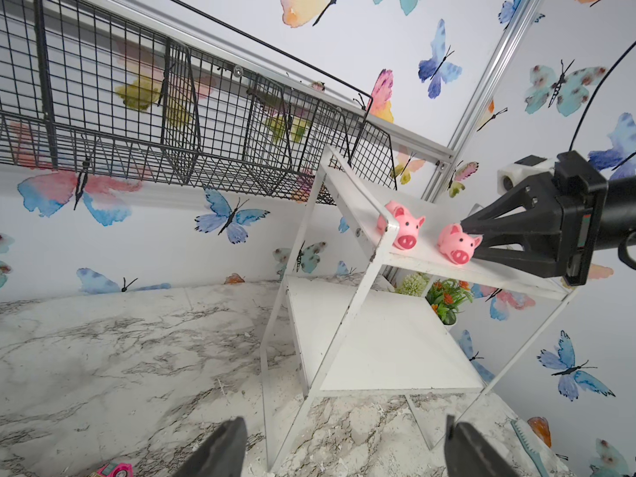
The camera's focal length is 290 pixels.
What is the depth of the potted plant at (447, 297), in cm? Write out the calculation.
True size: about 7.7 cm
Opposite edges: (432, 285), (459, 306)
Size in the image = sqrt((459 - 432)^2 + (306 - 285)^2) = 34 px
Depth = focal length * true size / size in the image = 290 * 7.7 / 34 = 65.7 cm
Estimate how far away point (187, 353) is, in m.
0.474
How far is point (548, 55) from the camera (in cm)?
64.0
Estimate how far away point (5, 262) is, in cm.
40.7
